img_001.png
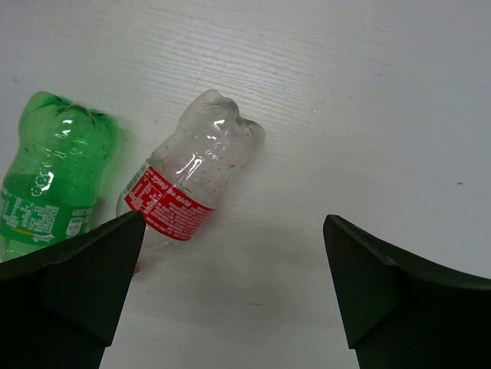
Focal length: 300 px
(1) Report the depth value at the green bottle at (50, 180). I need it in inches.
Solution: 8.1 inches.
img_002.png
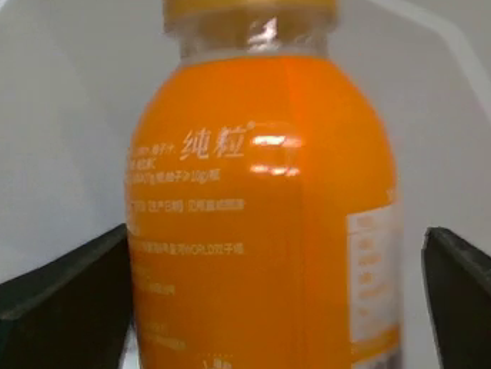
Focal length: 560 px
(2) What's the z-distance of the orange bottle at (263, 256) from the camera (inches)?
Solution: 4.4 inches.
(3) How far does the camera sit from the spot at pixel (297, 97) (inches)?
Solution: 4.6 inches.
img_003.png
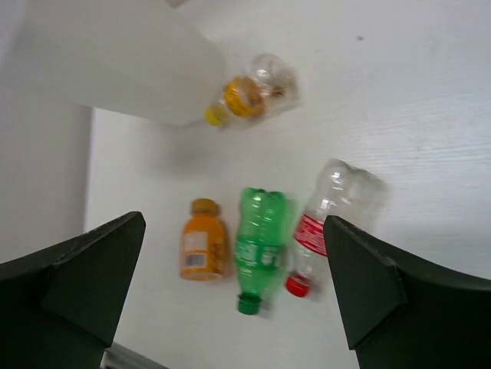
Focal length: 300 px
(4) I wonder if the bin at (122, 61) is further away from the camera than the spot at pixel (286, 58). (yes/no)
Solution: No.
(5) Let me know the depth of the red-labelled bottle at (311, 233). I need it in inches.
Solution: 12.5 inches.
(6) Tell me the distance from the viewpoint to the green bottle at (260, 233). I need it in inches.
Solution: 14.7 inches.
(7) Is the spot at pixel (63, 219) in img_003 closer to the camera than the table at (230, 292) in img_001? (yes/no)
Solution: No.
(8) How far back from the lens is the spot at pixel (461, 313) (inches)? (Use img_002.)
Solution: 4.4 inches.
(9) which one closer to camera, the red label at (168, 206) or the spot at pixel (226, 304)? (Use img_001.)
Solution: The red label at (168, 206).
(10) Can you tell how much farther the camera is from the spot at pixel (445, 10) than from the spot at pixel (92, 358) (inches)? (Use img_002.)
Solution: 11.0 inches.
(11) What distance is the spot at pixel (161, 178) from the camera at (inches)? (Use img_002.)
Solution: 4.7 inches.
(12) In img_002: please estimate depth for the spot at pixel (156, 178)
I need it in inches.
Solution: 4.8 inches.
